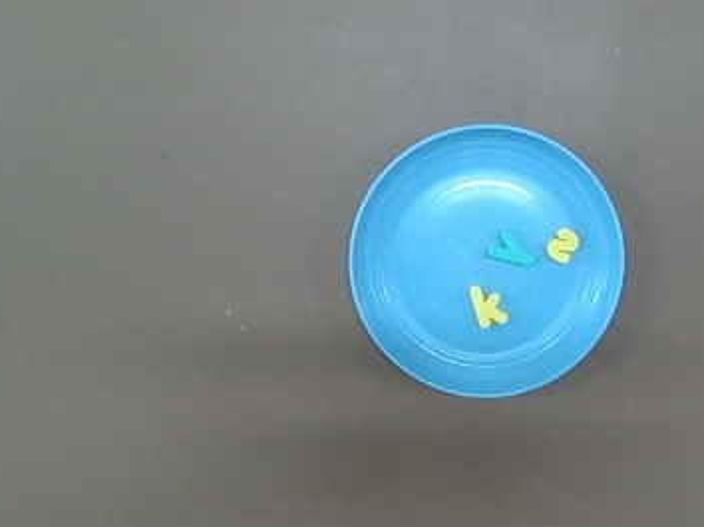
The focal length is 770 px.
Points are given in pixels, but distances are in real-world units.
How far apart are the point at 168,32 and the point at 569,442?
0.43m

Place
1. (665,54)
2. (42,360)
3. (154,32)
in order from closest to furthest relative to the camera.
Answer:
(665,54), (154,32), (42,360)

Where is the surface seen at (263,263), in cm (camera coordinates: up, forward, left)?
(0.0, 59.1, 6.5)

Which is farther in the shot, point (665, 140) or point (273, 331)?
point (273, 331)

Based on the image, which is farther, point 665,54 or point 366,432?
point 366,432

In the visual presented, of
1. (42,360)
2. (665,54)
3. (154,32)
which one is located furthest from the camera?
(42,360)

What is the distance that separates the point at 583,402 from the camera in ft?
1.88

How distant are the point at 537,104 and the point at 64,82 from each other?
0.34 meters

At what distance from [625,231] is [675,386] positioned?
0.415 ft

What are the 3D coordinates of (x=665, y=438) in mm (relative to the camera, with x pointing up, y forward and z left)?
(-136, 567, -242)

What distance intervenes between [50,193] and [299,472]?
280mm

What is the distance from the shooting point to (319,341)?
592 mm

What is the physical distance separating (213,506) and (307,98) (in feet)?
1.06

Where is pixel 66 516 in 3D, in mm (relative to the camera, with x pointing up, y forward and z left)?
(-200, 633, 224)

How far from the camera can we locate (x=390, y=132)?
569mm

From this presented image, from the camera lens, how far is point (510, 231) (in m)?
0.56

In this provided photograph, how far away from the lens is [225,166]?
1.925 ft

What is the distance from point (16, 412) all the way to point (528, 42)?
0.48 meters

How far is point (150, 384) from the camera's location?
2.009 feet

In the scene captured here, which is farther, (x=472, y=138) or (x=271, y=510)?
(x=271, y=510)

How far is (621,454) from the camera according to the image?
572 mm

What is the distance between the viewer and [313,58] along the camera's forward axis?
57.0 cm

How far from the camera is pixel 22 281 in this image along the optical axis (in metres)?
0.62
